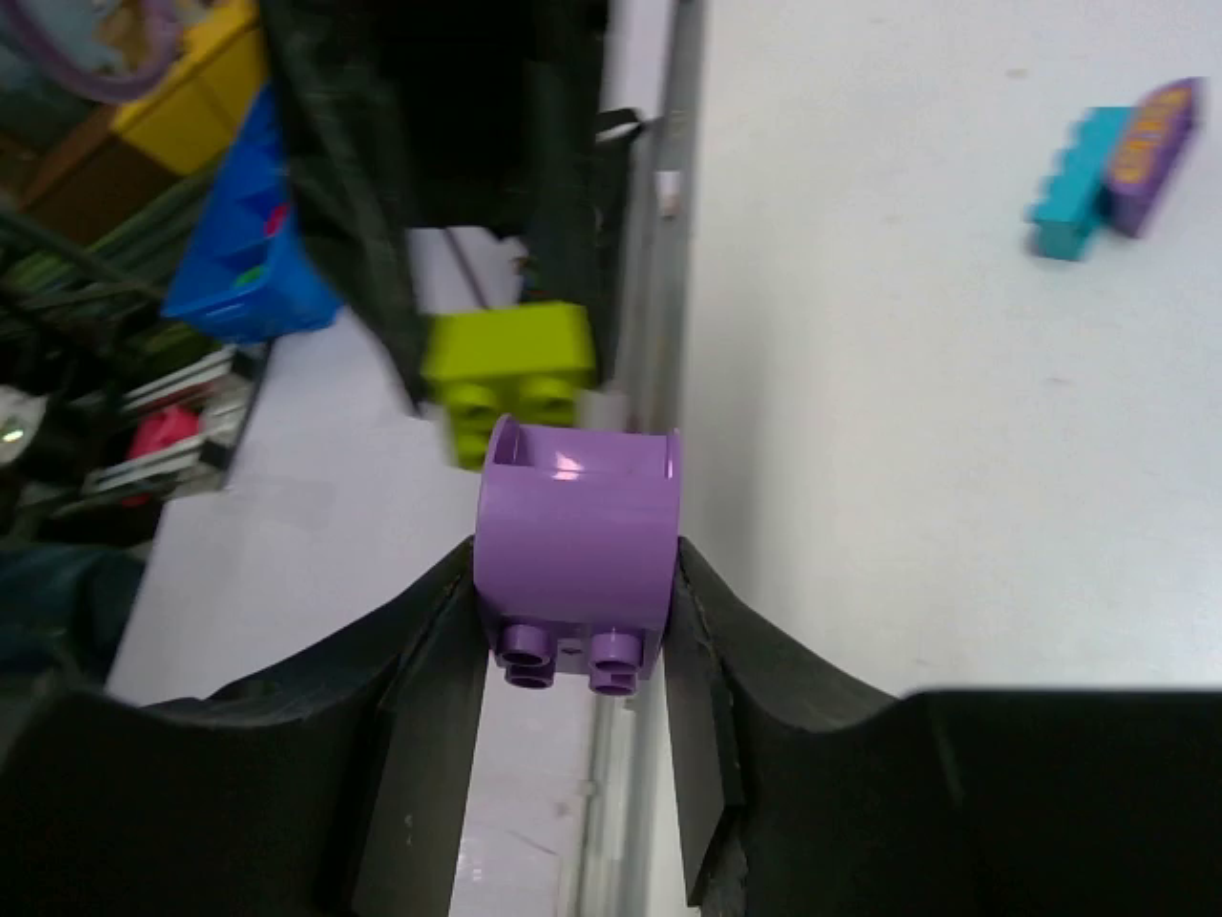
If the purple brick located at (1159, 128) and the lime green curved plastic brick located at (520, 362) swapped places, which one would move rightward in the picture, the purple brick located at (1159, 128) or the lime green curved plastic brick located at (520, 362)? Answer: the lime green curved plastic brick
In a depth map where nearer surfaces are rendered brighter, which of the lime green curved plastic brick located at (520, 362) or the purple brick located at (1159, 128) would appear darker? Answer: the purple brick
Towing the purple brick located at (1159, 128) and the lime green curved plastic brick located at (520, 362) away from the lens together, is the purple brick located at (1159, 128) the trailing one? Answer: no
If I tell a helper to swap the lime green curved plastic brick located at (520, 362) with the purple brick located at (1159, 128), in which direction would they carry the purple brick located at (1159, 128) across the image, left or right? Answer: left
